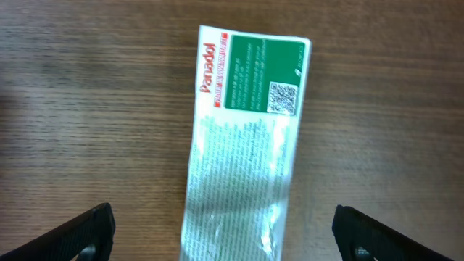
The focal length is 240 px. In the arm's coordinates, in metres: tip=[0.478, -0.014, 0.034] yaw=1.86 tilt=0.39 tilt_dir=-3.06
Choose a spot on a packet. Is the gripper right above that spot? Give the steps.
Packet: pixel (250, 83)
Going straight down, the gripper lands at: (226, 200)
Error right in the picture ≈ 0.010 m
Error up in the picture ≈ 0.055 m
Picture right, in the arm's axes = (cos(yaw), sin(yaw)) = (cos(1.86), sin(1.86)) = (-0.285, 0.958)
Picture up, in the arm's axes = (-sin(yaw), cos(yaw)) = (-0.958, -0.285)
Move = error right * picture right + error up * picture up = 0.010 * (-0.285, 0.958) + 0.055 * (-0.958, -0.285) = (-0.056, -0.006) m
New position = tip + move = (0.478, -0.014) + (-0.056, -0.006) = (0.422, -0.020) m
Length of the move = sqrt((-0.056)^2 + (-0.006)^2) = 0.056 m
Lined up (within 0.02 m)? 0.056 >= 0.02, so no
